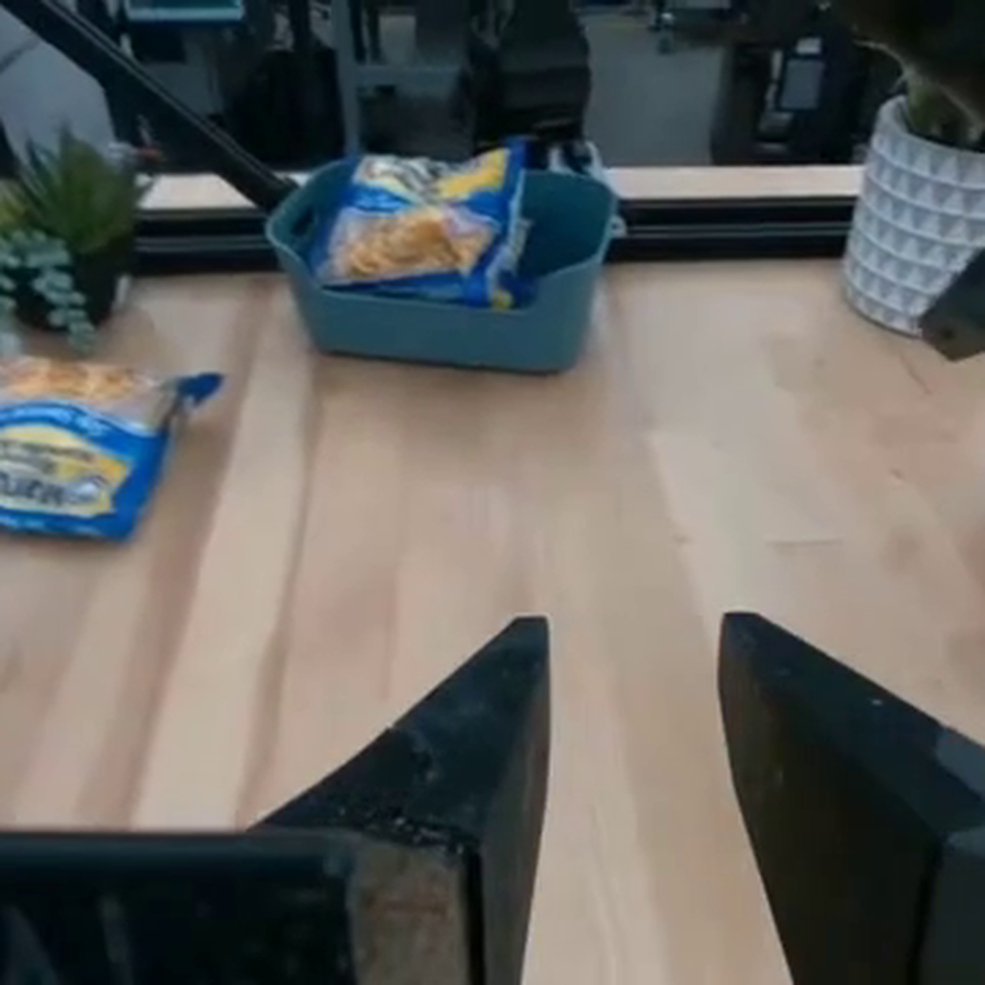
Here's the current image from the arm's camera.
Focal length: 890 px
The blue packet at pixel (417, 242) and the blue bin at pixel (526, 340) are 0.084 m apart.
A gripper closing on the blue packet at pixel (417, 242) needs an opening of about 0.117 m.
